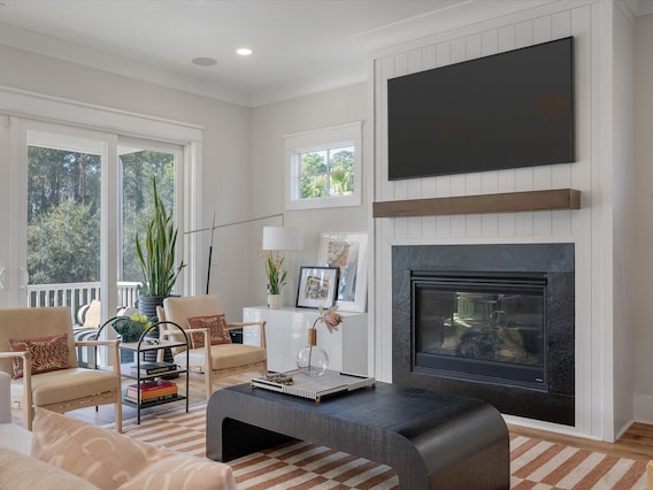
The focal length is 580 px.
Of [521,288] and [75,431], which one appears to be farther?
[521,288]

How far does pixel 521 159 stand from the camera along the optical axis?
3.85 metres

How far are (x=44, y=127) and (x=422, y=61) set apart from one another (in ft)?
10.1

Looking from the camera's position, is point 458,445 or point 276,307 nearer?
point 458,445

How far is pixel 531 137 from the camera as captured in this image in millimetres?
3812

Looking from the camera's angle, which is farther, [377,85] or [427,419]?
[377,85]

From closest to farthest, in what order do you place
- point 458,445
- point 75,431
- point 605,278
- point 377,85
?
point 75,431 < point 458,445 < point 605,278 < point 377,85

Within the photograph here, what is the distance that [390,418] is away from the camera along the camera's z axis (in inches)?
104

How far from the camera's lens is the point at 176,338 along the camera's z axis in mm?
4510

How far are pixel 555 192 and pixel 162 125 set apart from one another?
3.64 m

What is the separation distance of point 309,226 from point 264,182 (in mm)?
822

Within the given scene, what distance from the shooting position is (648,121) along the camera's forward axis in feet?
12.9

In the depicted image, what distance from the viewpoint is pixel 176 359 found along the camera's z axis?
14.4 feet

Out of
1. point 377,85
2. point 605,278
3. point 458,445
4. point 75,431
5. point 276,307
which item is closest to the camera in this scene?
point 75,431

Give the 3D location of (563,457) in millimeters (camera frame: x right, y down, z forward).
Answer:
(1334, 1192, 3261)

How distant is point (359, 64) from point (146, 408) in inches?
137

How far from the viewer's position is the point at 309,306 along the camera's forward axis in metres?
5.61

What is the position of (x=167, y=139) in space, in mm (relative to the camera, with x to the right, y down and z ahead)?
(-1549, -1023, 5613)

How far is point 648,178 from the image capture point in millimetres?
3930

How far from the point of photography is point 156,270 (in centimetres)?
530

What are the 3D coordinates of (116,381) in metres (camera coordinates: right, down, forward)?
(-1.30, 0.84, 3.57)

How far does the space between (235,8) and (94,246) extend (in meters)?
2.39

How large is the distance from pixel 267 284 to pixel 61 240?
2.12 meters
